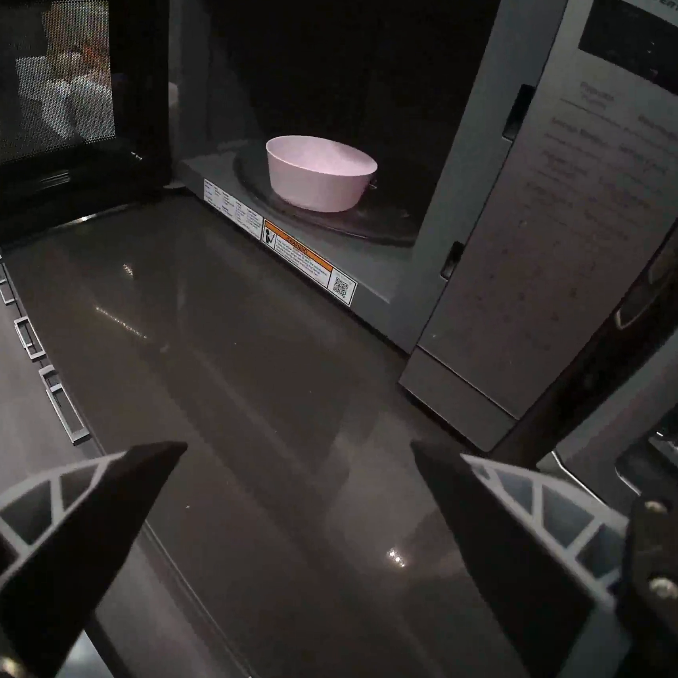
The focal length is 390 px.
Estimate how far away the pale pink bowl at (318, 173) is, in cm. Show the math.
Real span ~ 10.2 cm
Edges: (268, 163), (367, 186)
Span in the image = sqrt((367 - 268)**2 + (186 - 163)**2) = 102 px
Depth = focal length * real span / span in the image = 390 * 10.2 / 102 = 39.0 cm
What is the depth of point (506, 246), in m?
0.201
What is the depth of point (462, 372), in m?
0.255
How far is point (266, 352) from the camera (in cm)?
32.8
